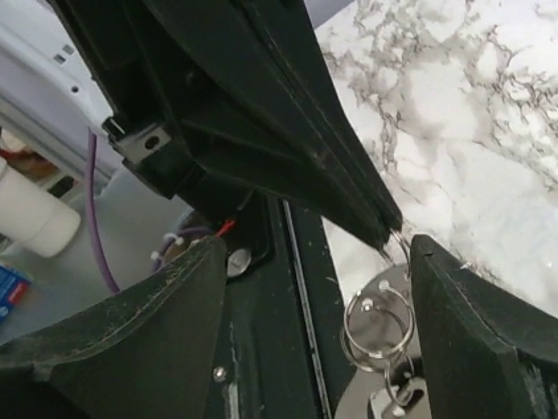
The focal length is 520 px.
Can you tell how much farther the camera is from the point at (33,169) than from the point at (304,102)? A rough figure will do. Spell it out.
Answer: Two hundred twenty-two centimetres.
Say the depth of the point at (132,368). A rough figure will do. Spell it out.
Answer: Nine centimetres.
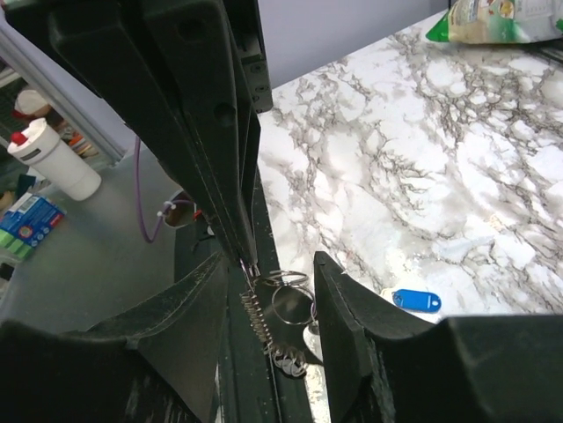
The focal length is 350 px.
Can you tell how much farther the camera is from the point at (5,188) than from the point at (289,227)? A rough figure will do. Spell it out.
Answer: One hundred ninety-two centimetres.
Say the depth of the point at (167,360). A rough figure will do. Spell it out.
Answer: Seven centimetres.
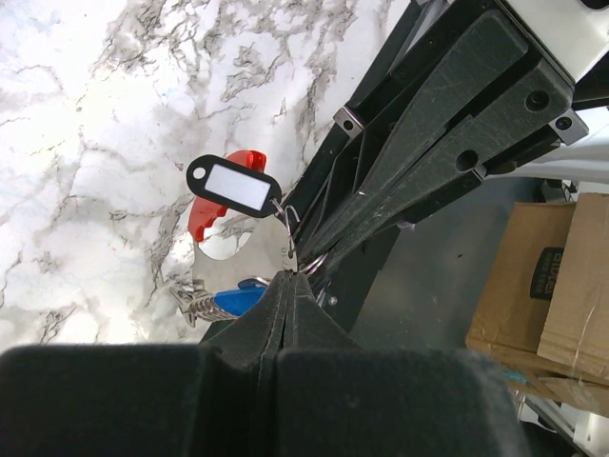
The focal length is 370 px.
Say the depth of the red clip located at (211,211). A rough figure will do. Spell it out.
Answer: Twenty-five centimetres.
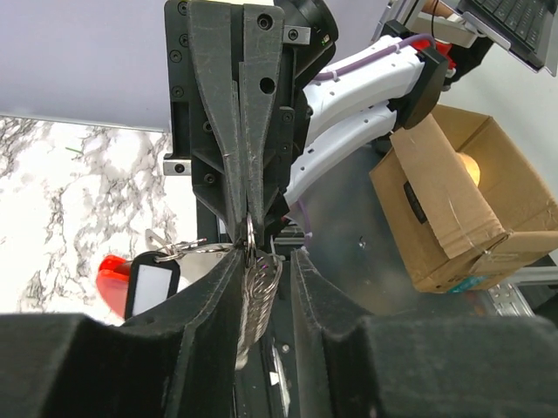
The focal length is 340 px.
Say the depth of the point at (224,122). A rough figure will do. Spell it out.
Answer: Sixteen centimetres.
